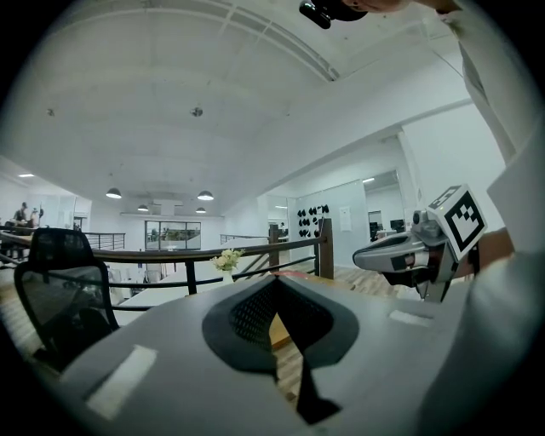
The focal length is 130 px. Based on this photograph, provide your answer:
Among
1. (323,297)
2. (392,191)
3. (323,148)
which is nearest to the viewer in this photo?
(323,297)

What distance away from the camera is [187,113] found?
6.393ft

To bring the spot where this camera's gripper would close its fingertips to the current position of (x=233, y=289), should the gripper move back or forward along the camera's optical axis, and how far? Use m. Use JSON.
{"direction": "back", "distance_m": 0.031}

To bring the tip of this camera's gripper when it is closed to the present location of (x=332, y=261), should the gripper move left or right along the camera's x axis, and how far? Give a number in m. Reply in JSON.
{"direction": "right", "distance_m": 0.852}

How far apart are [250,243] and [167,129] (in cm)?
334.8

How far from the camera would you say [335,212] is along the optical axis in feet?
11.961

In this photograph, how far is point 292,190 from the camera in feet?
16.076

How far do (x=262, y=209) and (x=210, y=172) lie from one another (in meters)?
2.386

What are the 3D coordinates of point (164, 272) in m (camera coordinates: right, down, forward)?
(-4.192, 2.206, 3.810)

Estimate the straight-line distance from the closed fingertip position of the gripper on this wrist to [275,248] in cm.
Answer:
111.9

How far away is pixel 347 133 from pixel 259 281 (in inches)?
77.34

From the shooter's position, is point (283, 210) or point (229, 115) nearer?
point (229, 115)

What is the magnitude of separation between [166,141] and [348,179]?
5.117 metres

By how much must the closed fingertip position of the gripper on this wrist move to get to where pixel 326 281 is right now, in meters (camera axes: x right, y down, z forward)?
(0.395, 0.454, 0.776)

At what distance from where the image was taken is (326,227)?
1761 mm

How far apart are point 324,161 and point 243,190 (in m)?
2.657

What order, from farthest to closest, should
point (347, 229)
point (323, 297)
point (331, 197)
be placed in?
point (331, 197), point (347, 229), point (323, 297)

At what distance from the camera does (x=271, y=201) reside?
4.673m

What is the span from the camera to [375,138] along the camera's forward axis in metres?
1.170

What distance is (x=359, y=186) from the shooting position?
3.072 m

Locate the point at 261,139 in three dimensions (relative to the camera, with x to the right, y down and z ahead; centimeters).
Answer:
(-32.3, -201.2, 308.6)

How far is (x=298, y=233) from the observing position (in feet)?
15.908

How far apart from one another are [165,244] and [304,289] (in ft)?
22.569

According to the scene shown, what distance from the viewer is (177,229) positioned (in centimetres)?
505.2

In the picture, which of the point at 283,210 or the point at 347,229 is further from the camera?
the point at 283,210

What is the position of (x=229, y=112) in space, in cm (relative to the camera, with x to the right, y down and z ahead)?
(-92.7, -213.9, 217.4)

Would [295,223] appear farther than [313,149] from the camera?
Yes
